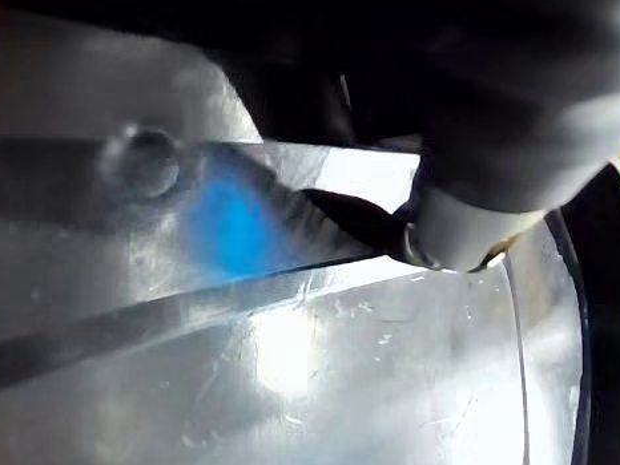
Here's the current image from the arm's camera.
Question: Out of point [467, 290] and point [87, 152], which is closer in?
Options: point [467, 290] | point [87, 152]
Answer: point [87, 152]

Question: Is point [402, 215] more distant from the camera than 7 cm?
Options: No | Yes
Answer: Yes

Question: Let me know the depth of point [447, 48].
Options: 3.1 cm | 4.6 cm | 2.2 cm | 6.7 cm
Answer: 6.7 cm

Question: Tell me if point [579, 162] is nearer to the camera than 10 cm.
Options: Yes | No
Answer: Yes

